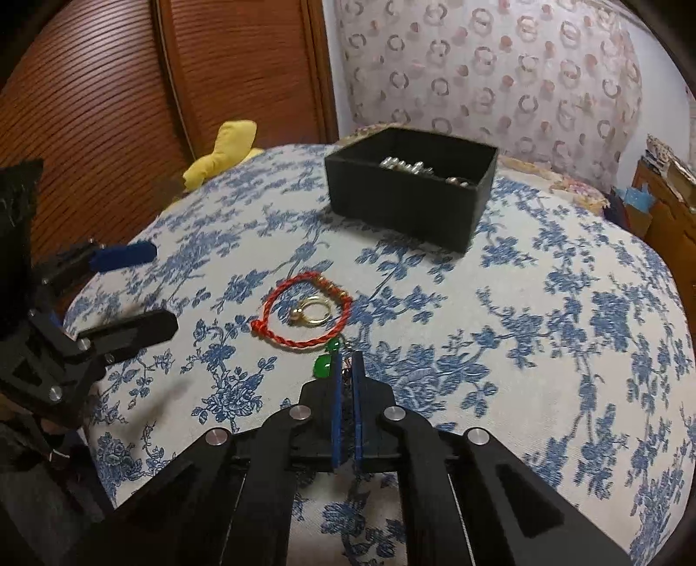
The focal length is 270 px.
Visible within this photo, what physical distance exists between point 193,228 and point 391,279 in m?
0.24

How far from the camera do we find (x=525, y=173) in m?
0.92

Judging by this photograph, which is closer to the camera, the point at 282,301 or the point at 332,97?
the point at 282,301

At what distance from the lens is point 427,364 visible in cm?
13.9

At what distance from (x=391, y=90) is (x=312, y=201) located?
6.744ft

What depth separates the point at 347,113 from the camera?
1.96 meters

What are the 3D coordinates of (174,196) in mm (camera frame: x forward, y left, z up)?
(509, 408, 231)

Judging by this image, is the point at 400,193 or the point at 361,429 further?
the point at 400,193

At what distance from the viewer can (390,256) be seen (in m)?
0.20

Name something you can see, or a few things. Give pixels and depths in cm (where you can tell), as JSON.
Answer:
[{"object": "red bracelet", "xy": [305, 315]}, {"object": "bed", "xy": [544, 327], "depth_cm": 14.1}, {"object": "green pendant", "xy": [327, 358]}, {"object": "box", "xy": [411, 198], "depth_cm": 18.5}]

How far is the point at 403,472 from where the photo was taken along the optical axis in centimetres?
6.1

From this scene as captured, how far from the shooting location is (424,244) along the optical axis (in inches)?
8.08

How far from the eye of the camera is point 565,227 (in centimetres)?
20.7

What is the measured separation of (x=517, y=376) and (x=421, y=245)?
0.402ft

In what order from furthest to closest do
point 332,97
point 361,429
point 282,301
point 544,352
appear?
1. point 332,97
2. point 282,301
3. point 544,352
4. point 361,429

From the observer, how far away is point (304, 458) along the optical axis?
0.213 feet

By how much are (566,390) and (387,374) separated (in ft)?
0.37

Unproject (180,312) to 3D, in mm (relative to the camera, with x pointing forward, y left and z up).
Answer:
(184, 132, -15)
